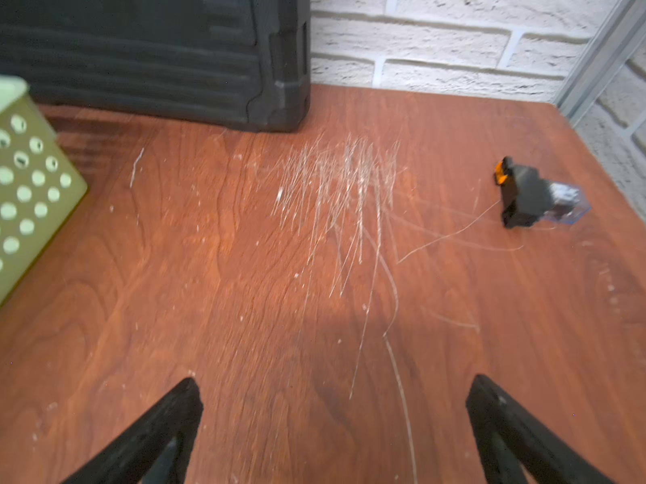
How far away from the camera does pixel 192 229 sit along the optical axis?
0.226 meters

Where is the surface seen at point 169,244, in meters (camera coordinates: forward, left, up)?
(0.219, 0.119, -0.002)

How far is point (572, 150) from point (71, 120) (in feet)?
1.792

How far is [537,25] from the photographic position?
34.3 centimetres

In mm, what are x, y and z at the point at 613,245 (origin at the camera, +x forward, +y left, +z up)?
(220, -252, -3)

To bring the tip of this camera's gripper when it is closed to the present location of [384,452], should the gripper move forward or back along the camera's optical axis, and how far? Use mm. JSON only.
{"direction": "forward", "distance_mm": 50}

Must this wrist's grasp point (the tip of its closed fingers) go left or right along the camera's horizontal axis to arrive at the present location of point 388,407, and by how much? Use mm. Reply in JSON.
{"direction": "right", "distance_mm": 32}

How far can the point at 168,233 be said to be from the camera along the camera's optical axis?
0.737 feet

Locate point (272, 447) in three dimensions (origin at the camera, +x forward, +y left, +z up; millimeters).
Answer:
(147, 26, -102)

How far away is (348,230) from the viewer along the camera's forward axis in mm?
225

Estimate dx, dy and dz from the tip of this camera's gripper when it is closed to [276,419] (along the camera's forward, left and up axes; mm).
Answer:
(59, 32, -42)

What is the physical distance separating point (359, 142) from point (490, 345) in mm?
213

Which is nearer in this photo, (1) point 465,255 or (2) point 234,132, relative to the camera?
(1) point 465,255

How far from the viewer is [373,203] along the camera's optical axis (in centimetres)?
24.1

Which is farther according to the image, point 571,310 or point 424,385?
point 571,310

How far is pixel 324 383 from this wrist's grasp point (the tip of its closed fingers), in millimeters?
74

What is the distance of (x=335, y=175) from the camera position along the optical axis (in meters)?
0.260

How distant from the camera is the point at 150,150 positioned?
0.909 ft

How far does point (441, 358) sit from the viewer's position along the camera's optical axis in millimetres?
171

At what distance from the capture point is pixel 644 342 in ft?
0.577

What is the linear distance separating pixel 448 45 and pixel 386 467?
45.0 cm

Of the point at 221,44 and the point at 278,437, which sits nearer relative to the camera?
the point at 278,437

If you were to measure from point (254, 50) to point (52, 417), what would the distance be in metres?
0.263

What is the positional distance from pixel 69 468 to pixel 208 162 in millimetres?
216

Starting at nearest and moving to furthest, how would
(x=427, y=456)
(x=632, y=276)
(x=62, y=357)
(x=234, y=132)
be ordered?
(x=427, y=456), (x=62, y=357), (x=632, y=276), (x=234, y=132)

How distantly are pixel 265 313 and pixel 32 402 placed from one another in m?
0.132

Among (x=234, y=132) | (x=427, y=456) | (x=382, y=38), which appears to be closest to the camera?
(x=427, y=456)
